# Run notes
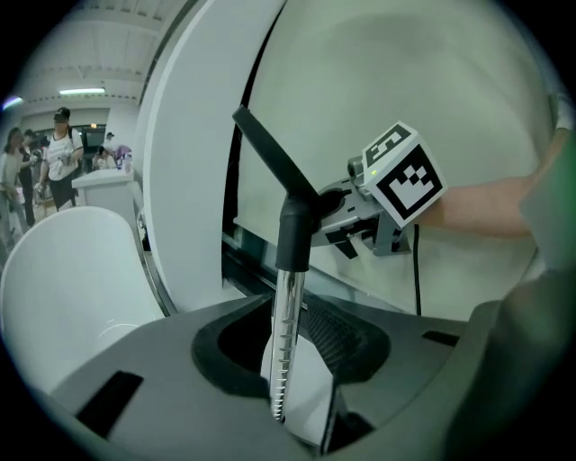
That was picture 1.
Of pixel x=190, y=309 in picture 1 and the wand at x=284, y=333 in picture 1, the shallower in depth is the wand at x=284, y=333 in picture 1.
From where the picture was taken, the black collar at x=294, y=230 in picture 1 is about 13.6 cm away.
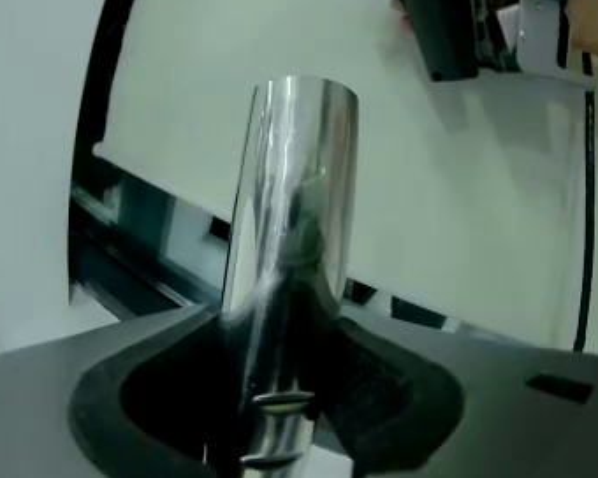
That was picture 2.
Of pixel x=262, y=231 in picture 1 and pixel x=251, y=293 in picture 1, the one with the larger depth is pixel x=251, y=293 in picture 1.
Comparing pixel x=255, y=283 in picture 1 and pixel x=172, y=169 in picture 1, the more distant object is pixel x=255, y=283 in picture 1.
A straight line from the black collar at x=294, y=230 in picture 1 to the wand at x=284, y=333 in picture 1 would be 11.9 cm long.
